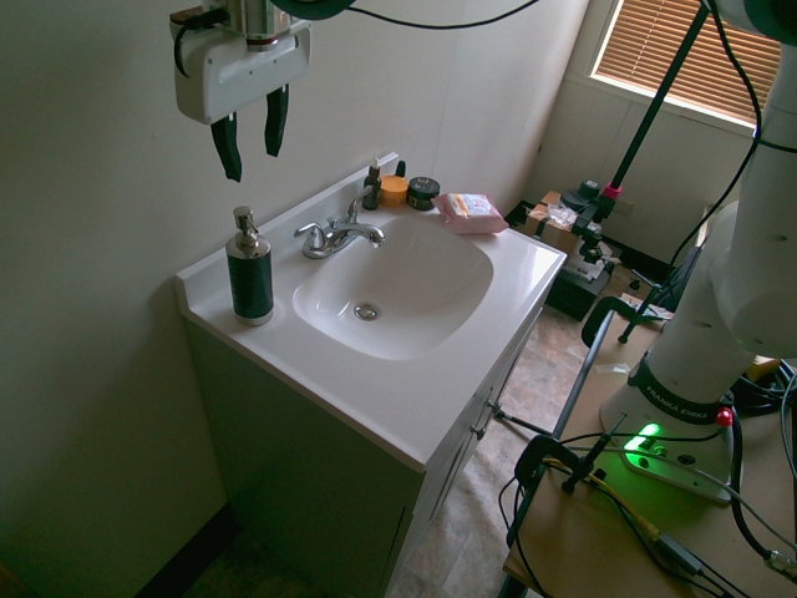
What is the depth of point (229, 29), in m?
0.495
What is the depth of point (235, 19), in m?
0.487
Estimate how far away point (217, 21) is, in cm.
48.3
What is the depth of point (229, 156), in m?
0.585
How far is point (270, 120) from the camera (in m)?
0.645
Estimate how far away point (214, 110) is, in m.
0.515
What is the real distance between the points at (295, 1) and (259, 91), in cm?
18.9
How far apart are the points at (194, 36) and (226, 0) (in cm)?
4.8
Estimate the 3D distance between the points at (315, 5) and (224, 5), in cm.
14.1
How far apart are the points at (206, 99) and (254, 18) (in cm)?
9.3
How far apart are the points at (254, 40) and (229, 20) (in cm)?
3.3
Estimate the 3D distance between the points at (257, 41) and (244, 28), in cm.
2.5
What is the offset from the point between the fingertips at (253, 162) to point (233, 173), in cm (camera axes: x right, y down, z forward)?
-1.2, 2.6, -4.2
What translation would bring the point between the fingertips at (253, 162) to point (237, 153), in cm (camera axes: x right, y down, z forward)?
-0.3, 0.5, -5.7
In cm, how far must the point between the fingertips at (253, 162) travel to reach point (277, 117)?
6.6
